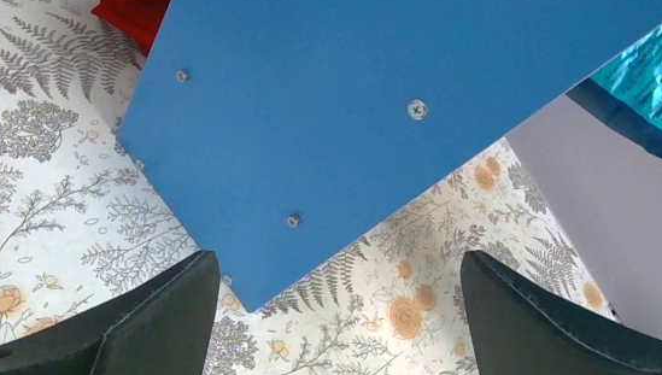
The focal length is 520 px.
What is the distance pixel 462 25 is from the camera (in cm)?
22.9

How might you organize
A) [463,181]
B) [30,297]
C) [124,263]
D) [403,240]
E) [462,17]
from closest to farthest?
[462,17], [30,297], [124,263], [403,240], [463,181]

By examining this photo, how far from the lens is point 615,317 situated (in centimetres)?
77.9

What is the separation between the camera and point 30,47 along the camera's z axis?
1.533 ft

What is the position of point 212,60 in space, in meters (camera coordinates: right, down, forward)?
(-0.078, -0.084, 0.346)

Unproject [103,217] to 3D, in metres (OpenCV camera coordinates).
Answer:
(-0.187, 0.025, 0.431)

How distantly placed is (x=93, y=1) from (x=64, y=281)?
29.1cm

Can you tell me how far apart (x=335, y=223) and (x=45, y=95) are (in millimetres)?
293

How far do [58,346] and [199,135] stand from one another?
32.3 centimetres

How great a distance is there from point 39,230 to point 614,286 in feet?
2.509

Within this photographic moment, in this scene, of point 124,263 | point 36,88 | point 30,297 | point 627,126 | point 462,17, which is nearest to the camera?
point 462,17

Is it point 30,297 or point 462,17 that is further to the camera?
point 30,297

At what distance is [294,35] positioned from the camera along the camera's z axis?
11.50 inches

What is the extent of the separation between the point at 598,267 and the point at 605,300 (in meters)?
0.051

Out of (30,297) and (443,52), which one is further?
(30,297)

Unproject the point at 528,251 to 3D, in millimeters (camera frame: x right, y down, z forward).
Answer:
(276, 89, 711)

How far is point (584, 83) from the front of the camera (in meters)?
0.263

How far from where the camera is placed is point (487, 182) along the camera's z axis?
738mm

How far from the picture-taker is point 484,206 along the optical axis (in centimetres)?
70.7

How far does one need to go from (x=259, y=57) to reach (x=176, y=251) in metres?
0.209

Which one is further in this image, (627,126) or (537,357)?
(627,126)

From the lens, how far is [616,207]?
0.766 meters

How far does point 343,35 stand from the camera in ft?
0.891
